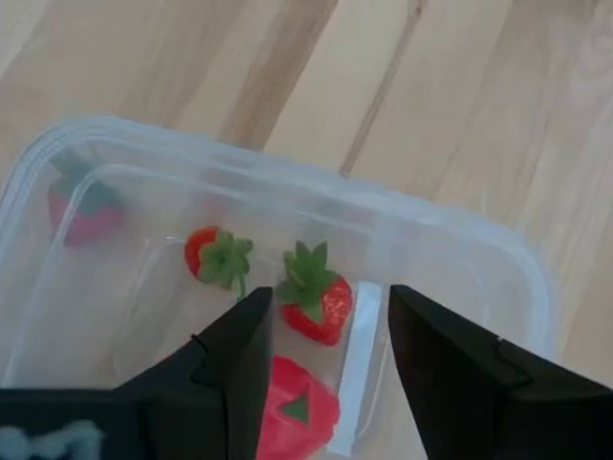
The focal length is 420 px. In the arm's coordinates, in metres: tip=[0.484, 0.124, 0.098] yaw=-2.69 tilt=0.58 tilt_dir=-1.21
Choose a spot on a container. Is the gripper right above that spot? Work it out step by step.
Container: pixel (33, 166)
Spot straight below the gripper: (304, 311)
Gap right in the image ≈ -0.087 m
Gap up in the image ≈ 0.040 m
Image right, in the arm's axes = (cos(yaw), sin(yaw)) = (cos(-2.69), sin(-2.69)) = (-0.900, -0.436)
Image up, in the arm's axes = (-sin(yaw), cos(yaw)) = (0.436, -0.900)
Move = gap right × image right + gap up × image up = -0.087 × (-0.900, -0.436) + 0.040 × (0.436, -0.900) = (0.096, 0.002) m
Target = tip + move = (0.484, 0.124) + (0.096, 0.002) = (0.580, 0.126) m
Distance to move = √(0.096² + 0.002²) = 0.096 m
Lined up (within 0.02 m)? 0.096 ≥ 0.02, so no
